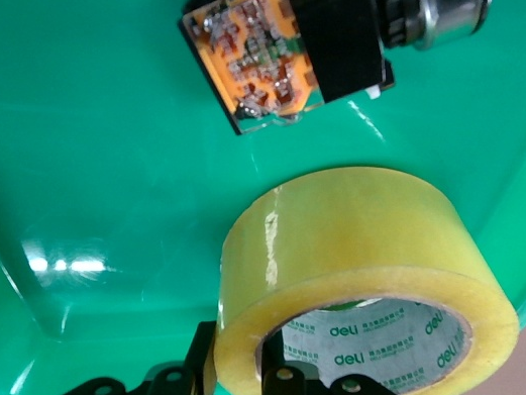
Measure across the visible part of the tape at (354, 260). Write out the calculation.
Real size ≈ 9.1 cm
Edges: (221, 285), (500, 289)
Apparent size = √((500 − 221)² + (289 − 285)²) = 279 px
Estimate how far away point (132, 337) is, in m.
0.21
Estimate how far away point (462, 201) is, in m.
0.17
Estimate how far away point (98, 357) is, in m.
0.20
